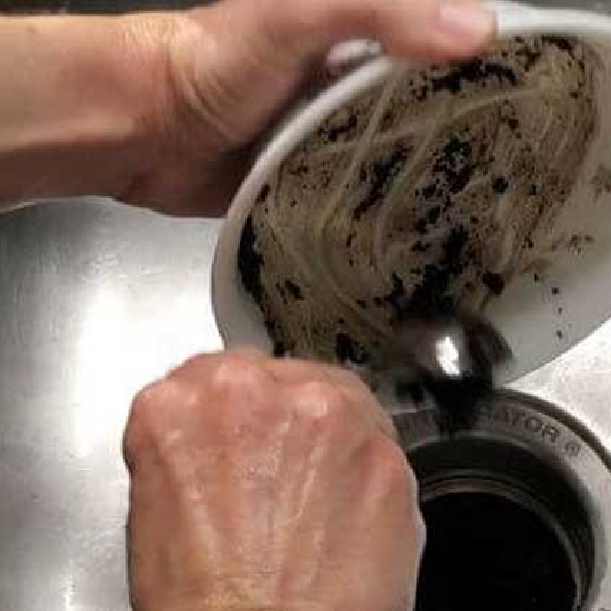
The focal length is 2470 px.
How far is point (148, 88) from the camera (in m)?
0.75
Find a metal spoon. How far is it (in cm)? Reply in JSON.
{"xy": [445, 363], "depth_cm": 81.2}
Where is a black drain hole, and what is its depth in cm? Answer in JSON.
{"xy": [495, 557], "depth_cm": 88.3}
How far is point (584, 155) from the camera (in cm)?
76.2
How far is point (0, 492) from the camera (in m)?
0.87
